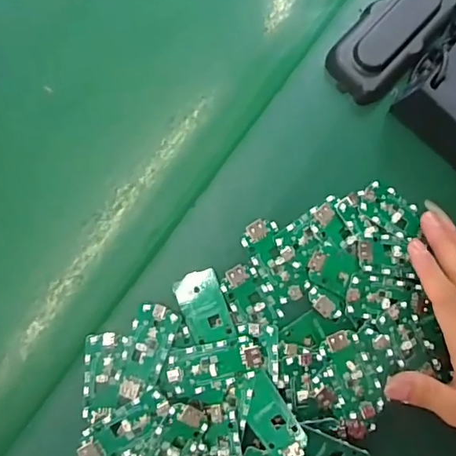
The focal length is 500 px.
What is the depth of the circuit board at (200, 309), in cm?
35.8
